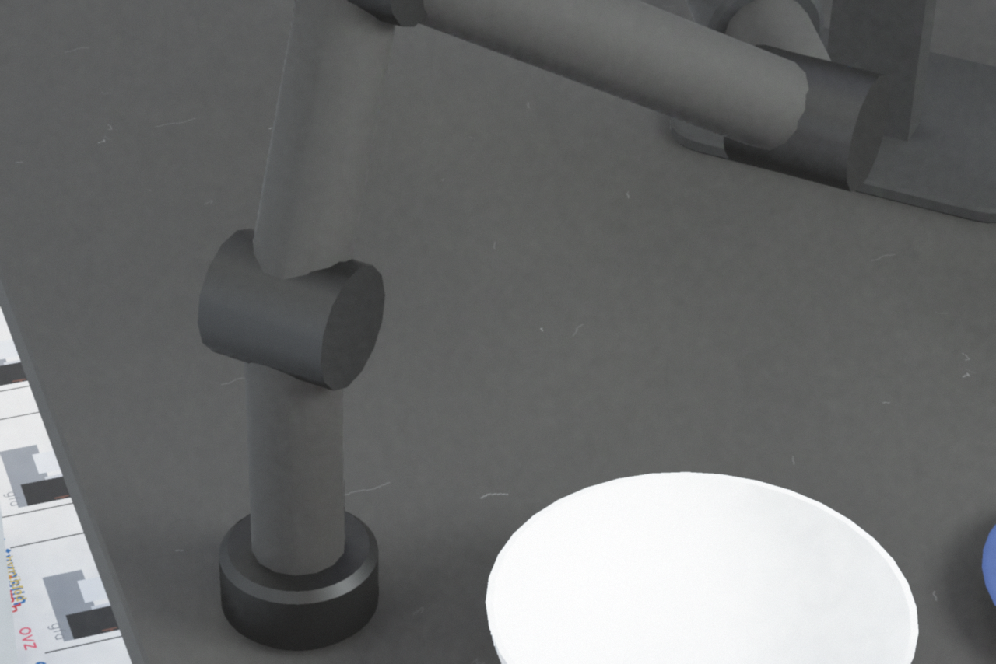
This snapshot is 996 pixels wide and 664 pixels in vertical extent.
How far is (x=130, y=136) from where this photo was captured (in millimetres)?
1528

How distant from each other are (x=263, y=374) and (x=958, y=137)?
0.592 metres

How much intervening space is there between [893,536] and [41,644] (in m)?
1.453

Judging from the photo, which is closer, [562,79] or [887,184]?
[887,184]

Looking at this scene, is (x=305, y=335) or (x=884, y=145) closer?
(x=305, y=335)

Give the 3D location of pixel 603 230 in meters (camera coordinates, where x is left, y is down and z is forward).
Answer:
(-0.060, -0.057, 1.455)

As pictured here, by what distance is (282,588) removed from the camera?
114.1 centimetres

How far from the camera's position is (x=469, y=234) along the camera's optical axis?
144.8cm

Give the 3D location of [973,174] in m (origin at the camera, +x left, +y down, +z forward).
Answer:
(-0.276, -0.092, 1.495)

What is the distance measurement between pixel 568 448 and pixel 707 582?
0.135 metres

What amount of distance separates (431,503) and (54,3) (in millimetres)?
570

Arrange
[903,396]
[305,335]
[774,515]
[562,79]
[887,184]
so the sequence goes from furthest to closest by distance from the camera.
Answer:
[562,79] > [887,184] > [903,396] > [774,515] > [305,335]

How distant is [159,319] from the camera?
1372mm

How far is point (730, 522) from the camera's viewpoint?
3.878ft

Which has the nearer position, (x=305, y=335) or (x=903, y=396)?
(x=305, y=335)

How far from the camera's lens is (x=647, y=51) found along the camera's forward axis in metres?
1.104

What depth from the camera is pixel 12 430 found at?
9.211ft

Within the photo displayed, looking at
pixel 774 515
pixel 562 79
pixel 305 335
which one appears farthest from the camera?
pixel 562 79

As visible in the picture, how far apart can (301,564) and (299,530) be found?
0.020m

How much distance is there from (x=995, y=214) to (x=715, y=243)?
16.3 centimetres

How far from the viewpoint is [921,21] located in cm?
148.0

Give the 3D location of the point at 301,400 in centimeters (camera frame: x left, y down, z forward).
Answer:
(8.3, 2.9, 109.4)

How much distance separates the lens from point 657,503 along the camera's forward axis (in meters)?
1.182
